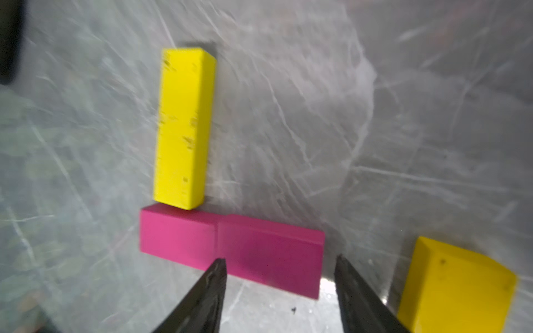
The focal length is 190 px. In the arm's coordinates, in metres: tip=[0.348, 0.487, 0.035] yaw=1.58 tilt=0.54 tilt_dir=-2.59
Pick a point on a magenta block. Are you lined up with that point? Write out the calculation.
Magenta block: pixel (273, 253)
Going straight down, the gripper lands at: (276, 265)
Offset right in the image ~ -0.001 m
Offset up in the image ~ 0.006 m
Image right, in the arm's axes = (cos(yaw), sin(yaw)) = (cos(1.58), sin(1.58)) = (-0.009, 1.000)
Image up, in the arm's axes = (-sin(yaw), cos(yaw)) = (-1.000, -0.009)
Move = offset right * image right + offset up * image up = -0.001 * (-0.009, 1.000) + 0.006 * (-1.000, -0.009) = (-0.006, -0.001) m
Goal = tip + move = (0.348, 0.487) + (-0.006, -0.001) = (0.342, 0.486) m
Distance to move = sqrt((-0.006)**2 + (-0.001)**2) = 0.006 m
Lined up (within 0.02 m)? 0.006 < 0.02, so yes
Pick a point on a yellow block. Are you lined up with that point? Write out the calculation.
Yellow block: pixel (187, 73)
Going straight down, the gripper lands at: (276, 265)
Offset right in the image ~ -0.052 m
Offset up in the image ~ 0.099 m
Image right, in the arm's axes = (cos(yaw), sin(yaw)) = (cos(1.58), sin(1.58)) = (-0.009, 1.000)
Image up, in the arm's axes = (-sin(yaw), cos(yaw)) = (-1.000, -0.009)
Move = offset right * image right + offset up * image up = -0.052 * (-0.009, 1.000) + 0.099 * (-1.000, -0.009) = (-0.099, -0.053) m
Goal = tip + move = (0.348, 0.487) + (-0.099, -0.053) = (0.249, 0.434) m
Distance to move = sqrt((-0.099)**2 + (-0.053)**2) = 0.112 m
Lined up (within 0.02 m)? 0.112 >= 0.02, so no
